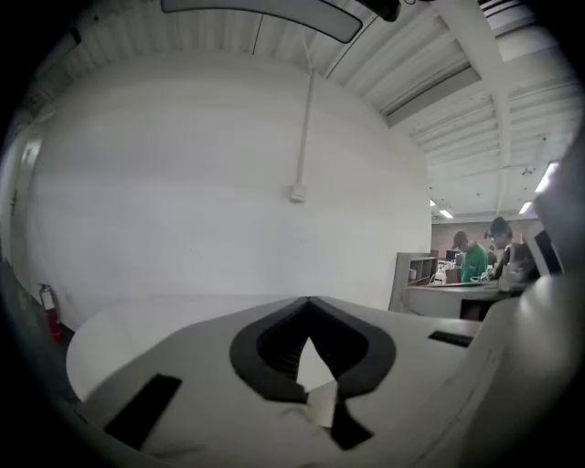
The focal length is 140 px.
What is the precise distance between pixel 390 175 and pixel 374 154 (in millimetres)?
264

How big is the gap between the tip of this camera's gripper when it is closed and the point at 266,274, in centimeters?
64.8

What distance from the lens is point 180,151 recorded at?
1.758ft

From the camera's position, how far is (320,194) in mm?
829

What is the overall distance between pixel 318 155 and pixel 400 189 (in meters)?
0.961

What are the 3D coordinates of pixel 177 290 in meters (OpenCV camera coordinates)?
(-0.588, 0.290, 0.520)

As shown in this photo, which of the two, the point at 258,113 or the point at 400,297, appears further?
the point at 400,297

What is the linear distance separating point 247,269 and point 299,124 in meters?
0.940

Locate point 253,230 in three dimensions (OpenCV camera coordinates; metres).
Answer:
(-0.227, -0.002, 0.690)

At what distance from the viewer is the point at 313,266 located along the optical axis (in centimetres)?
80.9

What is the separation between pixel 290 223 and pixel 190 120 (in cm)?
84.9

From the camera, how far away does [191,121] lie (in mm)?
540

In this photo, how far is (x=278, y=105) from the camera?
0.716 metres

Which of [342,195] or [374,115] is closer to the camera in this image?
[342,195]

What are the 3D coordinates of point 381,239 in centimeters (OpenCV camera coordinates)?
(69.1, 7.2, 103.7)

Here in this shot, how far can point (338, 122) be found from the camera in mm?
887

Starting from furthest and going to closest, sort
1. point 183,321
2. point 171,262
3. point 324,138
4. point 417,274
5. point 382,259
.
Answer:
1. point 417,274
2. point 382,259
3. point 324,138
4. point 171,262
5. point 183,321

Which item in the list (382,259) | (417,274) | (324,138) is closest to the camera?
(324,138)

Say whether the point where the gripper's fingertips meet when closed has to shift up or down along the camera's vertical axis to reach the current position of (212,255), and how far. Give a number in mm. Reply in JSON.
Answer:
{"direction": "down", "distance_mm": 66}

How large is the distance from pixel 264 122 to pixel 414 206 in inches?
65.80

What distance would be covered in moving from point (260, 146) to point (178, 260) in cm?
73.6

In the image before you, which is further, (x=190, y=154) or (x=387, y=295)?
(x=387, y=295)

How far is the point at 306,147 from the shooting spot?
2.596 feet

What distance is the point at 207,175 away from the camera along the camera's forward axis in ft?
1.970

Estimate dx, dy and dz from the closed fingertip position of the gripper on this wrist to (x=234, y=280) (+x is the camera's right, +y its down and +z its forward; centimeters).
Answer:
(-33.0, 19.6, 53.4)

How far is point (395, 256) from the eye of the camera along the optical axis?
43.96 inches

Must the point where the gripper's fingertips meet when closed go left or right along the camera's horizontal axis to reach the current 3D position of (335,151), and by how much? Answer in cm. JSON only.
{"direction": "right", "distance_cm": 25.9}
